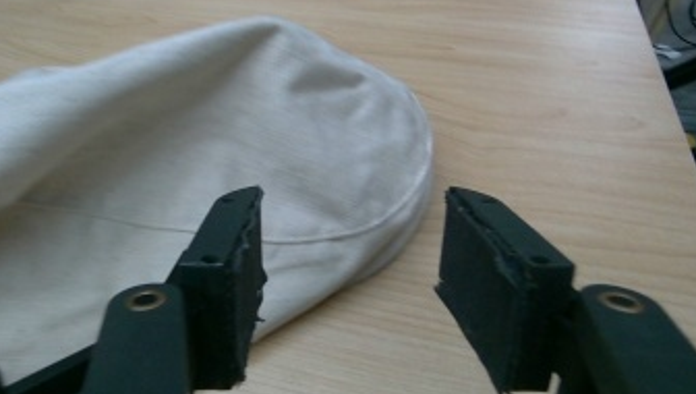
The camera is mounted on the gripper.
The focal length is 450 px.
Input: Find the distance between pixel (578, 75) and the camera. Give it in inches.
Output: approx. 12.3 in
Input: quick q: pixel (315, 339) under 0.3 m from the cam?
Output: yep
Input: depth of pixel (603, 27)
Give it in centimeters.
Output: approx. 35.5 cm
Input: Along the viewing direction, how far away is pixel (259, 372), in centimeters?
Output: approx. 17.6 cm
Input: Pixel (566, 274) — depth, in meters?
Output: approx. 0.071 m
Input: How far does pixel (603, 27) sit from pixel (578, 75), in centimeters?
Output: approx. 7.5 cm
